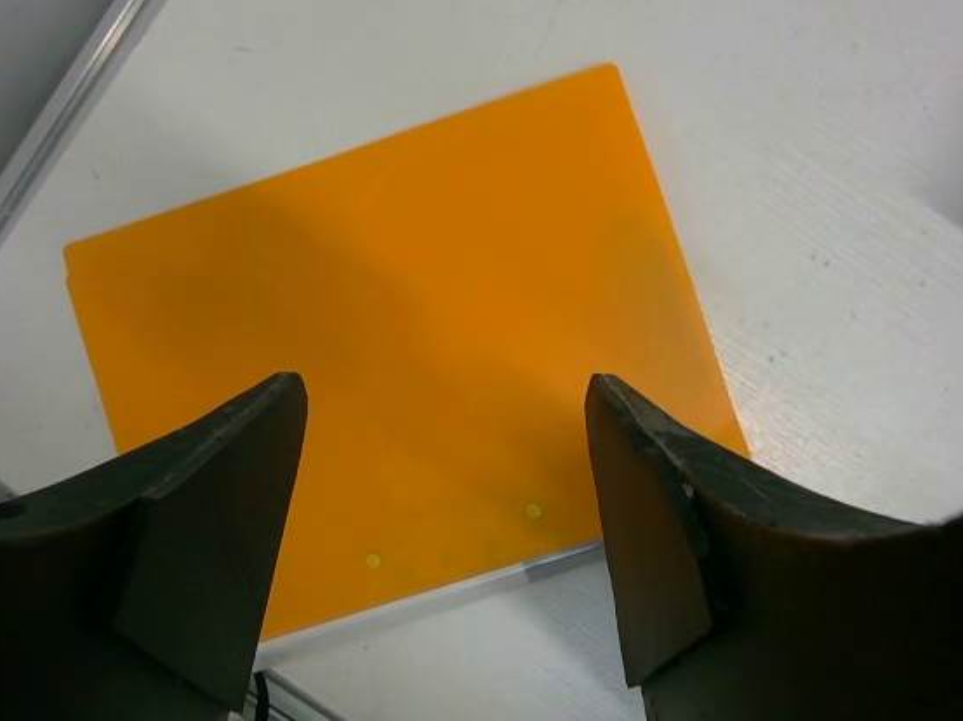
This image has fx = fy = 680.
Query: How far should I advance the hand so its fingertips are level with the orange folder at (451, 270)? [cm]
Result: Approx. 16 cm.
